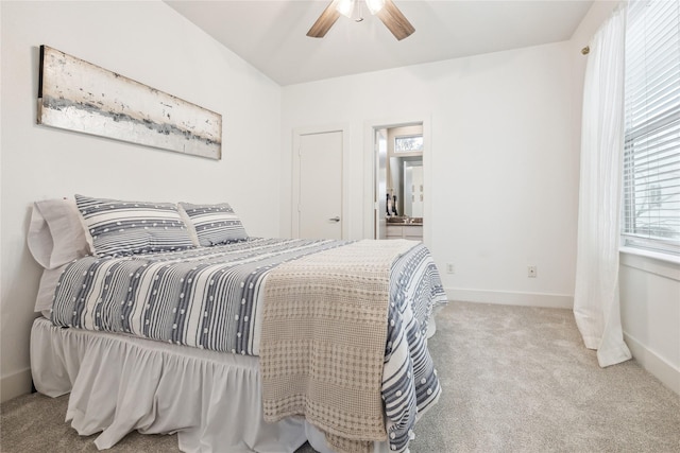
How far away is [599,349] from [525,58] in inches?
110

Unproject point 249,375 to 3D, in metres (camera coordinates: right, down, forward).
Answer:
(-0.35, 0.57, 1.21)

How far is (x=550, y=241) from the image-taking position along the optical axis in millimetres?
3146

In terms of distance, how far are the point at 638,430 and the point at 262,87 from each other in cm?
416

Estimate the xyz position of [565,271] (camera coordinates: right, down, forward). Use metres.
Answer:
(2.21, 0.44, 3.10)

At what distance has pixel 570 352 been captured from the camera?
208cm

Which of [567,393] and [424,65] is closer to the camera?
[567,393]

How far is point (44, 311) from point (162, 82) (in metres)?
1.81

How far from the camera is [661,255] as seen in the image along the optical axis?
1771mm

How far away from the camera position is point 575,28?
9.36ft

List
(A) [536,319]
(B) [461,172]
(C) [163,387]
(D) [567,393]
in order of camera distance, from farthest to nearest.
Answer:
1. (B) [461,172]
2. (A) [536,319]
3. (D) [567,393]
4. (C) [163,387]

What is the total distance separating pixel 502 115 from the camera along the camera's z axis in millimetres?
3291

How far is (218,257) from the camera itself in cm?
170

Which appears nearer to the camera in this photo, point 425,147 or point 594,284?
point 594,284

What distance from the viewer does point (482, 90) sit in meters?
3.34

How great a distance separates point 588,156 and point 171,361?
3.03 meters

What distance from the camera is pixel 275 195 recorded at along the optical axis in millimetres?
4098

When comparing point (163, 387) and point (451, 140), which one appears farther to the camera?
point (451, 140)

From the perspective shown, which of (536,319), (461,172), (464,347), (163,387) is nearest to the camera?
(163,387)

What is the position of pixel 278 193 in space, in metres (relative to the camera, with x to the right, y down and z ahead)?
(-0.81, -0.43, 4.17)

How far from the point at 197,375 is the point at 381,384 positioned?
79 centimetres

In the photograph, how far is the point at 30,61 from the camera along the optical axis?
1733 millimetres

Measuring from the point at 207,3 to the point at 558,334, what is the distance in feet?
12.4
